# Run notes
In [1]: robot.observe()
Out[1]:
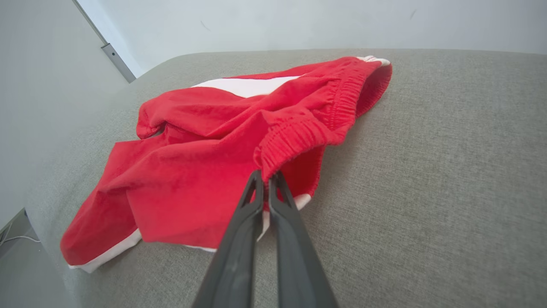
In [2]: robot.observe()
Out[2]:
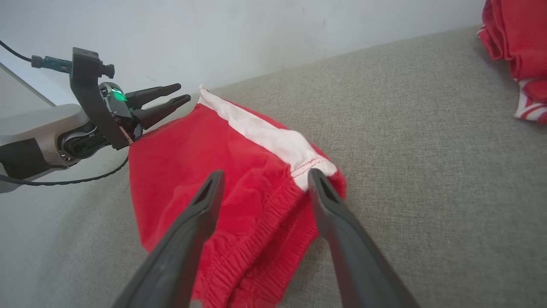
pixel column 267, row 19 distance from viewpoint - 0.415 m
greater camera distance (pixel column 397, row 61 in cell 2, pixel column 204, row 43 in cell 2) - pixel column 204, row 43 in cell 2
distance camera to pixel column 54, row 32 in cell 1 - 0.712 m
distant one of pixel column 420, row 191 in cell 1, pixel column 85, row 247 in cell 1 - pixel column 85, row 247 in cell 1
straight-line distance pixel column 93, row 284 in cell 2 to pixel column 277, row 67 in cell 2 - 0.503 m
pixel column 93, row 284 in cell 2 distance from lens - 0.226 m
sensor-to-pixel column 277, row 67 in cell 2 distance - 0.495 m
